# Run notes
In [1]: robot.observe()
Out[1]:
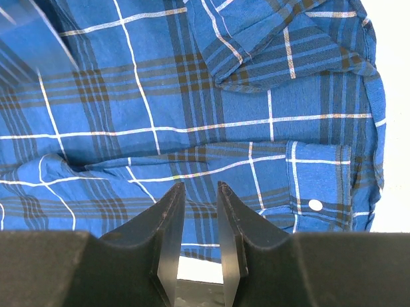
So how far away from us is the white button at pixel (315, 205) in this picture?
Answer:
254 millimetres
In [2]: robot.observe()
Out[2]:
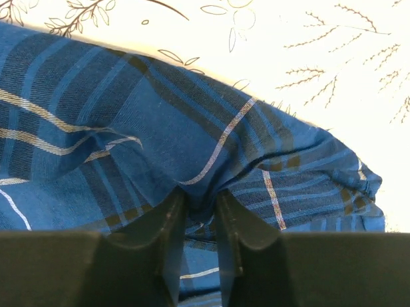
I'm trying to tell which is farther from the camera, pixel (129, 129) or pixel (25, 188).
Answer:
pixel (25, 188)
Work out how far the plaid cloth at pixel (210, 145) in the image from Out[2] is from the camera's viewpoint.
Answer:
117 millimetres
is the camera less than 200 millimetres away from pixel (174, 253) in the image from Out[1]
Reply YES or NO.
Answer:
YES
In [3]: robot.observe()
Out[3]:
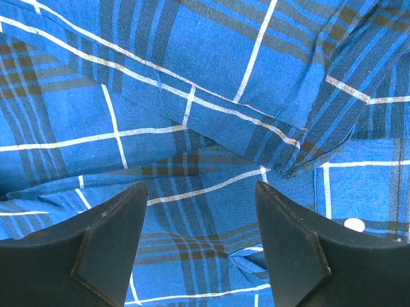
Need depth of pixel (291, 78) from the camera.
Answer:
138 millimetres
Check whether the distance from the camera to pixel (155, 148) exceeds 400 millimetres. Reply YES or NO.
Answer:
NO
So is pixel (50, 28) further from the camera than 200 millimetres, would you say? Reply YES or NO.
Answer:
NO
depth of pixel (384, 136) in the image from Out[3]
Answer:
176 millimetres
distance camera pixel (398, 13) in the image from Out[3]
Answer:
143 millimetres
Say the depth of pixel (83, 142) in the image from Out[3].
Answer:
187 millimetres
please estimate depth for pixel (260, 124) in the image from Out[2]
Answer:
120 millimetres
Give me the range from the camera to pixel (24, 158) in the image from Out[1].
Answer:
339 millimetres
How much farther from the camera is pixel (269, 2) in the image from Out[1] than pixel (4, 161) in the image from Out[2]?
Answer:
90 millimetres
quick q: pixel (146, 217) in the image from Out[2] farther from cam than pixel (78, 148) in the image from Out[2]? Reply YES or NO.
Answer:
NO
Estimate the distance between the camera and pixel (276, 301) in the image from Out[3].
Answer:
108 millimetres
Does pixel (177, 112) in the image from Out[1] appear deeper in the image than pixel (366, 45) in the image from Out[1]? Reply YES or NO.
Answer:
YES
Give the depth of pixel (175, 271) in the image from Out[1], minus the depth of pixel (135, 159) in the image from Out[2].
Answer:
-25 millimetres
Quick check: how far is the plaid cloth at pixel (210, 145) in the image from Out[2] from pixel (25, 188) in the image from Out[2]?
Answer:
98 millimetres
